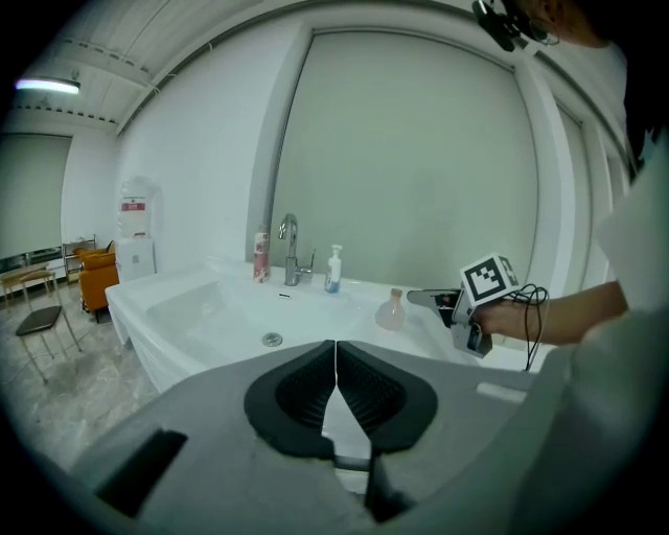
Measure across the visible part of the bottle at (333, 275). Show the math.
Actual span ≈ 16.9 cm
Opposite edges: (331, 293), (337, 245)
Apparent span = √((337 − 331)² + (293 − 245)²) = 48 px
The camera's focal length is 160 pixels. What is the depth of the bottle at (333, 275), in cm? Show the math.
Depth = focal length × actual span / apparent span = 160 × 16.9 / 48 = 56.3 cm
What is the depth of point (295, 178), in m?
0.751
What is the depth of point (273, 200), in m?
0.787
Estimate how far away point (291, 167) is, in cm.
74.6
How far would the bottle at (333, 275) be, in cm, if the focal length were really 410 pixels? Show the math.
Depth = focal length × actual span / apparent span = 410 × 16.9 / 48 = 144.4 cm
